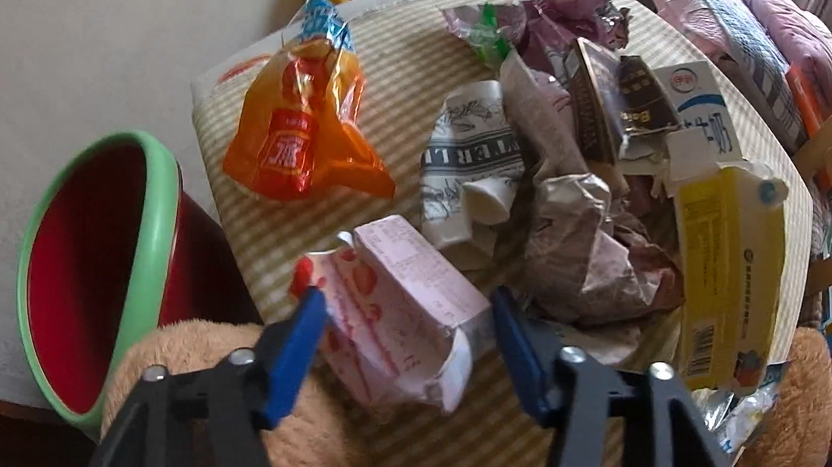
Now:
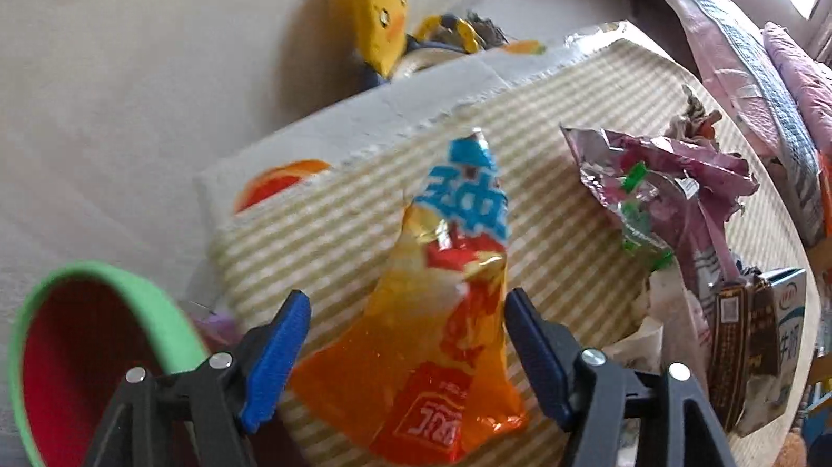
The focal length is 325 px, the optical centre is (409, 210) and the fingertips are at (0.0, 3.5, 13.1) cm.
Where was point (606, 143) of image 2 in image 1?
[479, 12]
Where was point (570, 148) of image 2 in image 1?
[446, 19]
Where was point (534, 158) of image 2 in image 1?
[419, 31]
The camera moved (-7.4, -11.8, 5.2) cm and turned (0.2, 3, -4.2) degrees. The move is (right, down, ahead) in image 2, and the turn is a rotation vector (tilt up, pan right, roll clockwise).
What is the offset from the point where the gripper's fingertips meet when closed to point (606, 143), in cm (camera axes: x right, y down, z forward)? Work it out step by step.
Match in image 1: (479, 12)
Lens distortion: too large to triangulate
Depth ≈ 17.4 cm
Right of the camera ≈ 12.4 cm
Down from the camera ≈ -4.2 cm
Offset = (right, down, depth) - fingertips = (12.4, -4.2, 17.4) - (0.0, 3.5, 13.1) = (12.4, -7.7, 4.3) cm
Between the fingers? no
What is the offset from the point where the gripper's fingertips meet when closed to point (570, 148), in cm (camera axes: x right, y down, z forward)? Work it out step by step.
Match in image 1: (446, 19)
Lens distortion: too large to triangulate
Depth ≈ 19.0 cm
Right of the camera ≈ 10.5 cm
Down from the camera ≈ -4.0 cm
Offset = (right, down, depth) - fingertips = (10.5, -4.0, 19.0) - (0.0, 3.5, 13.1) = (10.5, -7.5, 5.9) cm
Between the fingers? no
